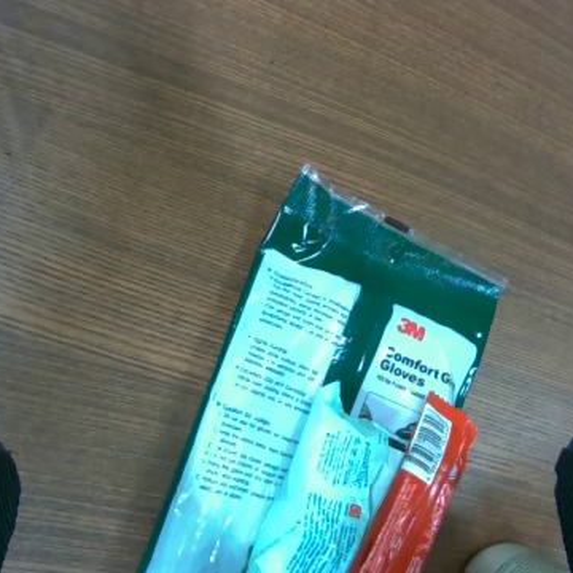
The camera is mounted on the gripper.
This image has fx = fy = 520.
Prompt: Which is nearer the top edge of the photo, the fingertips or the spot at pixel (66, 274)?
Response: the spot at pixel (66, 274)

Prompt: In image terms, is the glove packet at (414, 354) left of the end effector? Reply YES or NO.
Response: NO

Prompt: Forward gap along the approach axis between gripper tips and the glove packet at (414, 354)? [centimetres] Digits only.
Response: 15.3

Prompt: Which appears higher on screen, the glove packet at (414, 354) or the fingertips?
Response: the glove packet at (414, 354)

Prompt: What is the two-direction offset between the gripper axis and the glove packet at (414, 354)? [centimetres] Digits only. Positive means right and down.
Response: [6.5, 7.5]

